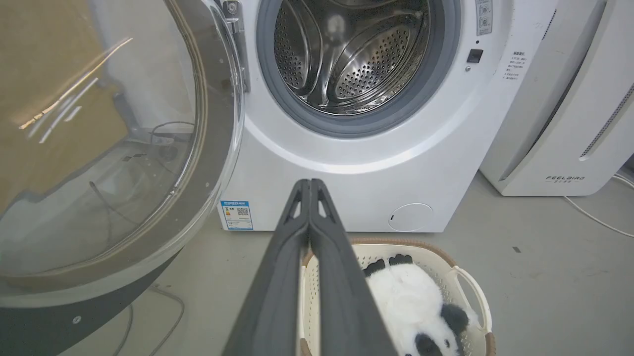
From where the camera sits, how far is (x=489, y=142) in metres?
0.491

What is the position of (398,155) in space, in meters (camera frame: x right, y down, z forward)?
(0.182, -0.035, 0.525)

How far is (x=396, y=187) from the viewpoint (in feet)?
1.845

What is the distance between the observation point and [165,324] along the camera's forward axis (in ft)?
1.614

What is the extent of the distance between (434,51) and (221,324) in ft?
2.208

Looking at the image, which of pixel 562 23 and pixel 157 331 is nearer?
pixel 157 331

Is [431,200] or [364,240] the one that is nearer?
[364,240]

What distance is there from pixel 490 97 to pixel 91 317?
0.668 metres

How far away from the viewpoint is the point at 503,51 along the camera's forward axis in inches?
15.35

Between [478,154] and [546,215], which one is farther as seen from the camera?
[546,215]

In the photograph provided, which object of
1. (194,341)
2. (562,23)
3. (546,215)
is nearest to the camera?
(194,341)

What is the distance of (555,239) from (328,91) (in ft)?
2.758

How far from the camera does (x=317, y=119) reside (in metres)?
0.484

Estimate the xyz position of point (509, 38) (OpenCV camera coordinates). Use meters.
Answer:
(0.317, -0.216, 0.373)

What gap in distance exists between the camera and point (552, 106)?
0.642 m

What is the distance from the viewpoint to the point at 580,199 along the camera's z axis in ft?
2.708

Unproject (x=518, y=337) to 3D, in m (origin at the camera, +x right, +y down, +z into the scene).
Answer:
(0.431, 0.351, 0.479)

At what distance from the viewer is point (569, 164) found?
723 millimetres

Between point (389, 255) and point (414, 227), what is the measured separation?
193mm

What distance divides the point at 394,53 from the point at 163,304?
2.963 ft

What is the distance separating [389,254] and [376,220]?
0.460 ft

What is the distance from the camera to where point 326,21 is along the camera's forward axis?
0.692 m

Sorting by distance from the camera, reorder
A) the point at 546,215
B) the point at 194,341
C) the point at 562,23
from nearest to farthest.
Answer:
the point at 194,341 → the point at 562,23 → the point at 546,215
